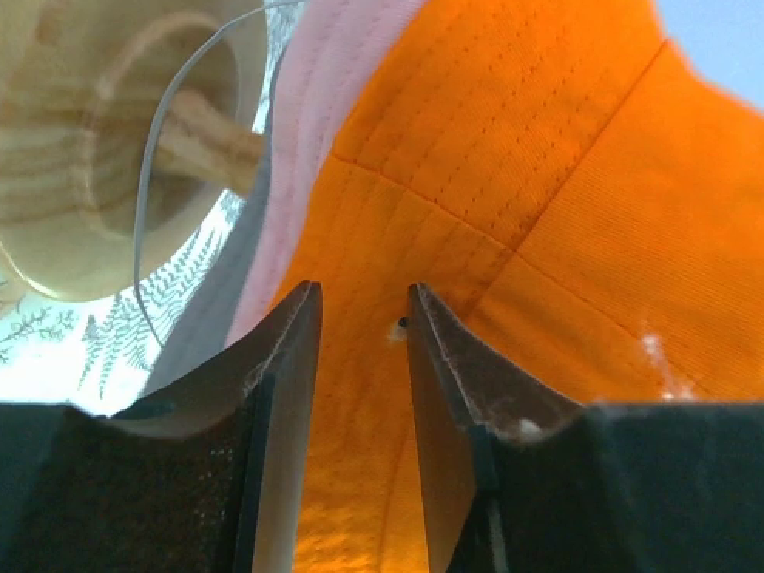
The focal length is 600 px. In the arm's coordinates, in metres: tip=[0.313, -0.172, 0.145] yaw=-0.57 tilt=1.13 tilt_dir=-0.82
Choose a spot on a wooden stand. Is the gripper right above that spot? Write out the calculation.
Wooden stand: at (68, 57)
Where the gripper would land: (361, 288)
Gap right in the picture ≈ 0.026 m, ignoring height (the point only appears left of the landing spot because of the viewpoint)
Gap up in the picture ≈ 0.004 m
Picture right, in the arm's axes = (cos(yaw), sin(yaw)) = (cos(-0.57), sin(-0.57)) = (0.842, -0.540)
Picture up, in the arm's axes = (-sin(yaw), cos(yaw)) = (0.540, 0.842)
Move = gap right × picture right + gap up × picture up = 0.026 × (0.842, -0.540) + 0.004 × (0.540, 0.842) = (0.024, -0.011) m
Target = tip + move = (0.313, -0.172) + (0.024, -0.011) = (0.337, -0.183) m
Distance to move = √(0.024² + (-0.011)²) = 0.026 m
Lined up (within 0.02 m)? 0.026 ≥ 0.02, so no
